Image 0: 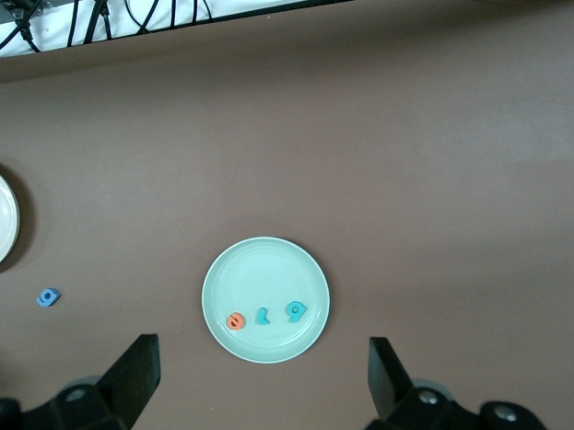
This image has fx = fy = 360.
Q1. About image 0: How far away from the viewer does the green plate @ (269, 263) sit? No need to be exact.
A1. 570 mm

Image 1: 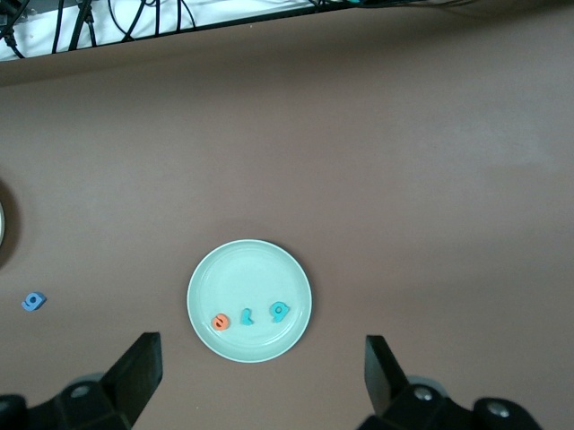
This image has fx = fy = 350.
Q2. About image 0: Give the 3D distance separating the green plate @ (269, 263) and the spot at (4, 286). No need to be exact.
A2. 457 mm

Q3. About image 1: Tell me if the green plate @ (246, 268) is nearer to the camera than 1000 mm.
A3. yep

